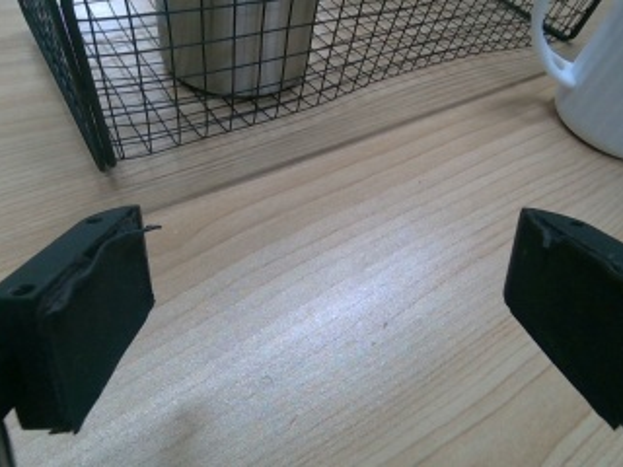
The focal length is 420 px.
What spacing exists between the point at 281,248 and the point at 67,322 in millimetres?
117

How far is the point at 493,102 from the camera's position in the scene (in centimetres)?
27.3

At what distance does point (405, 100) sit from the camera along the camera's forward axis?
0.260 m

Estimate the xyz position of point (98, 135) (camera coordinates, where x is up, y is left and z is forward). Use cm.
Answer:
(4.0, 8.7, 17.0)

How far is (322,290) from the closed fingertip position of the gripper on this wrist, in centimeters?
5.9

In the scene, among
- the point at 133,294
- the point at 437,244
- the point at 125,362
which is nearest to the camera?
the point at 133,294

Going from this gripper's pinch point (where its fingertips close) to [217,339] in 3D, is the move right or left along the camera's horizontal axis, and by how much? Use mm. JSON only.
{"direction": "left", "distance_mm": 41}

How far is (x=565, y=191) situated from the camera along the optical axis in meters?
0.230

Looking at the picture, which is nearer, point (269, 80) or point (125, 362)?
point (125, 362)

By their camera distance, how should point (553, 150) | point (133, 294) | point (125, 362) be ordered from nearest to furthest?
point (133, 294) → point (125, 362) → point (553, 150)

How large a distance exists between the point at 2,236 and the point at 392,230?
0.163 m

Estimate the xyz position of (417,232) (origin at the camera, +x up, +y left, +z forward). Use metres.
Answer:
(0.000, -0.049, 0.196)

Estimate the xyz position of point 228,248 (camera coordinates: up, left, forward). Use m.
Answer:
(-0.006, 0.035, 0.176)

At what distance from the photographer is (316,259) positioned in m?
0.179

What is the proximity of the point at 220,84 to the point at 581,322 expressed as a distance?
0.659ft

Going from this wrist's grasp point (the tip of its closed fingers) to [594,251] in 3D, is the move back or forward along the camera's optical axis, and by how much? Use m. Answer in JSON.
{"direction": "back", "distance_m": 0.037}

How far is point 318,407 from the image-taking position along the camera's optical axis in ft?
0.469

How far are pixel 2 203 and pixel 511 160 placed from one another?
252mm

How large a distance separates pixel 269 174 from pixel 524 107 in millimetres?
181

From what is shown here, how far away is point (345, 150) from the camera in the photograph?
0.224 meters

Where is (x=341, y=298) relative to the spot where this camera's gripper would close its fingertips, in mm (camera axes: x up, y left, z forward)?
(-19, -5, 56)

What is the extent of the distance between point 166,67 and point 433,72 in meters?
0.171

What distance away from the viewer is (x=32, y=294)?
0.062 meters

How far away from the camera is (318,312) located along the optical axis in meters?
0.165

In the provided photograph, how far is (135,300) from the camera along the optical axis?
88mm

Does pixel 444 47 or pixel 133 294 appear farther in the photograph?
pixel 444 47

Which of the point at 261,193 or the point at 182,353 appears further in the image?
the point at 261,193
